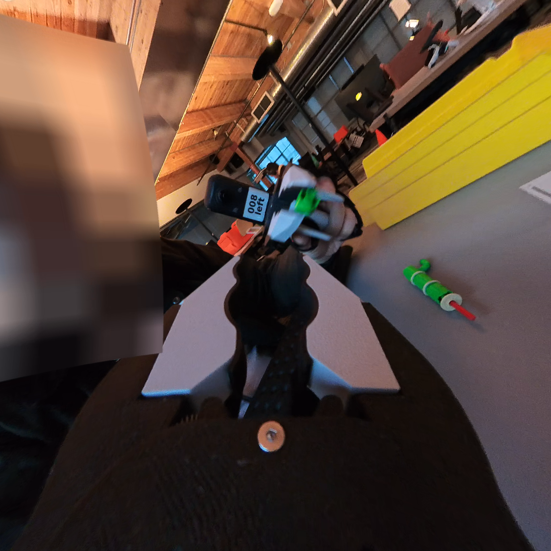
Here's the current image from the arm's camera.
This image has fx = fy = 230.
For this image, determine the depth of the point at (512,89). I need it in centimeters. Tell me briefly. The depth of the point at (512,89) is 26.9cm.
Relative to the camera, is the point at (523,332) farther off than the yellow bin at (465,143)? nope
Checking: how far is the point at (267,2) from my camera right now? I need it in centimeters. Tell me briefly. The point at (267,2) sits 395.9cm from the camera.
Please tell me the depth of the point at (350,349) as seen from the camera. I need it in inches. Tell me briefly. Seen from the camera, the point at (350,349) lies at a depth of 2.9in.
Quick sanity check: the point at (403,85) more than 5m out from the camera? nope
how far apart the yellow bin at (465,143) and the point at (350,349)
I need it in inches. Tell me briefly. The estimated distance from the point at (350,349) to the yellow bin at (465,143) is 15.5in.
